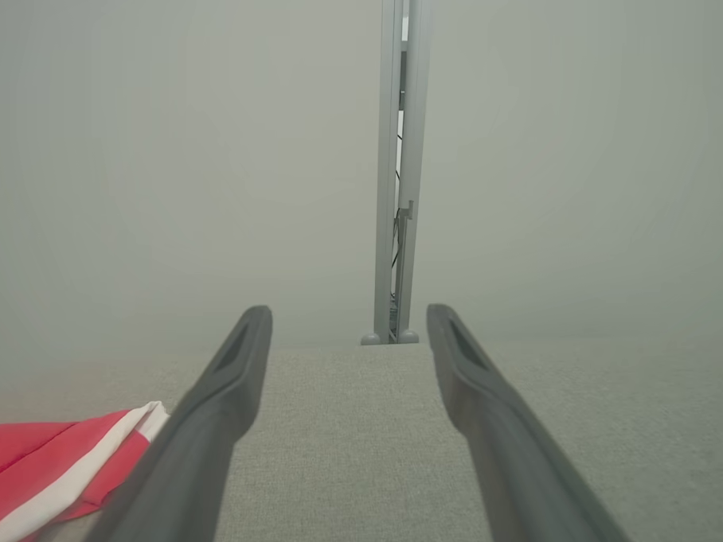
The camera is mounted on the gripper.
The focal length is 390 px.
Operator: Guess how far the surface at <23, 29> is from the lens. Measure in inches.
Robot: It's 21.9 in away.
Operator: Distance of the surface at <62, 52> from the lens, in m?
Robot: Its depth is about 0.569 m.
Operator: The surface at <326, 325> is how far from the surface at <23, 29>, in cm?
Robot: roughly 65.7 cm
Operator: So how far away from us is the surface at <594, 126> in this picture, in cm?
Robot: The camera is 66.6 cm from the surface at <594, 126>.
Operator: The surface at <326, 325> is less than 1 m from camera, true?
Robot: Yes.
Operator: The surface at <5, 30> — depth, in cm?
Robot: Roughly 55.3 cm.
